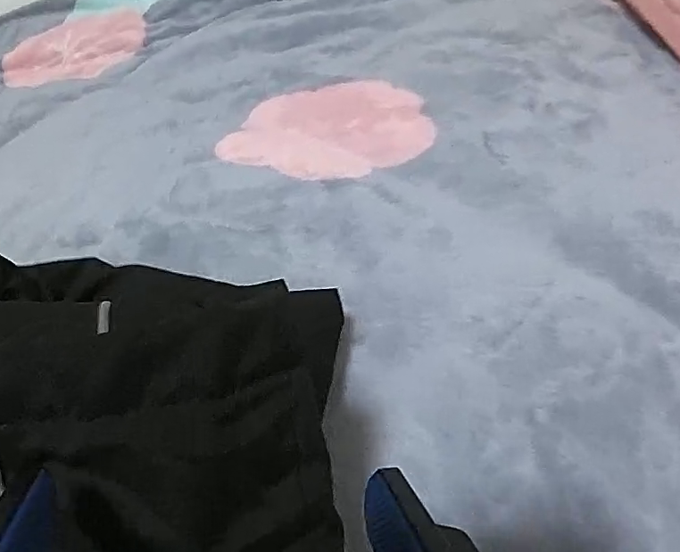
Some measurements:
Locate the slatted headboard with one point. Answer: I can't spot any slatted headboard.
Measure the spot at [549, 461] to the spot at [507, 127], straight line. Measure in centimetres. Answer: approx. 25.0 cm
What's the straight distance from the spot at [469, 303] over to the spot at [525, 96] (centimetres)? Answer: approx. 21.9 cm
Of the bed cover seen at [526, 292] and the spot at [50, 37], which is a longer way from the camera? Answer: the spot at [50, 37]
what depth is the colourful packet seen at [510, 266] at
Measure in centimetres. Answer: I don't see a colourful packet.
